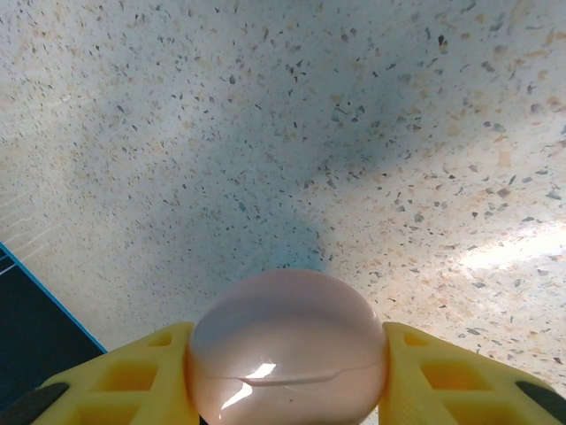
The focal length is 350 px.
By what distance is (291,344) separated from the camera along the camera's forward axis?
0.217ft

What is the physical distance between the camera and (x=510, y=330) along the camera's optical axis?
0.443 feet

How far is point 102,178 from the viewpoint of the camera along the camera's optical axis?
23.4 centimetres

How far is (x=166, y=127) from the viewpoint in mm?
172

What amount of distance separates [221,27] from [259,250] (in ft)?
0.354

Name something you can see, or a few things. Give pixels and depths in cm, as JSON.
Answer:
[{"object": "round pale pink charging case", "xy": [287, 345], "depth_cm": 6.6}]

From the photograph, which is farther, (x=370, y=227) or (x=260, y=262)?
(x=260, y=262)

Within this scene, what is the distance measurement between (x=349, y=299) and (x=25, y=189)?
1.178 ft

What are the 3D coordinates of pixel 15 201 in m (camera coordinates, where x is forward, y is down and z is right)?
(0.354, -0.015, -0.278)

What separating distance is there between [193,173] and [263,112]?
6.2 cm

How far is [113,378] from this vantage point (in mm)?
67

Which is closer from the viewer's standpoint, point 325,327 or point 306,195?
point 325,327

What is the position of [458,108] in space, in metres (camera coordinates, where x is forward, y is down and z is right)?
(0.102, -0.032, 0.052)

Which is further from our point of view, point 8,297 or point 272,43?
point 8,297

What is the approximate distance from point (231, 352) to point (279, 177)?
0.315ft

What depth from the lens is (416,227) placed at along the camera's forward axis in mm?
131

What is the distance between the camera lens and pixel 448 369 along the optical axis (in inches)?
2.77

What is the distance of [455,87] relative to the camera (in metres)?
0.100
